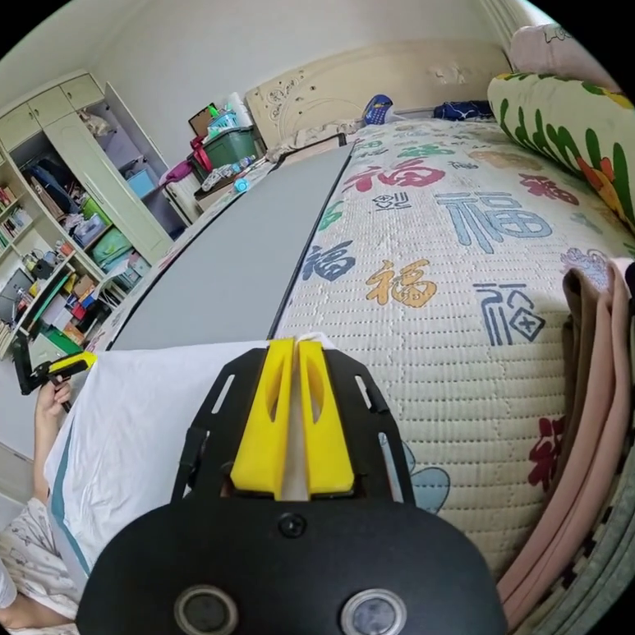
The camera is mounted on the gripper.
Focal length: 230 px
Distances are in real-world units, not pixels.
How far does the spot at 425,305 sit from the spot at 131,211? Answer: roughly 295.8 cm
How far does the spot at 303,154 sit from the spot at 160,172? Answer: roughly 213.4 cm
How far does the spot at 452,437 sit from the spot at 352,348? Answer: roughly 10.6 cm
